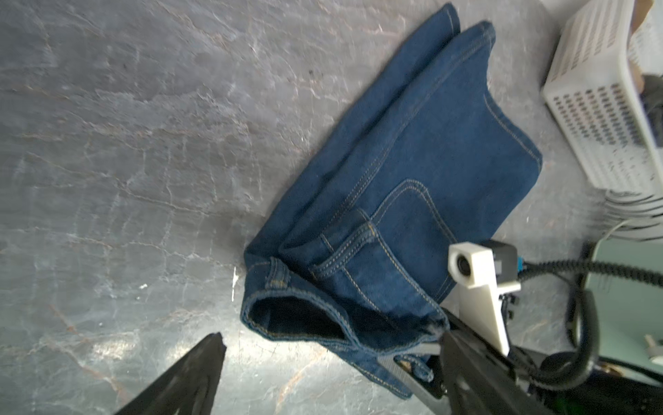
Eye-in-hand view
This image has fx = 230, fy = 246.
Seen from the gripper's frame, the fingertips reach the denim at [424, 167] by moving 4 inches right, 0 inches up and 8 inches forward.
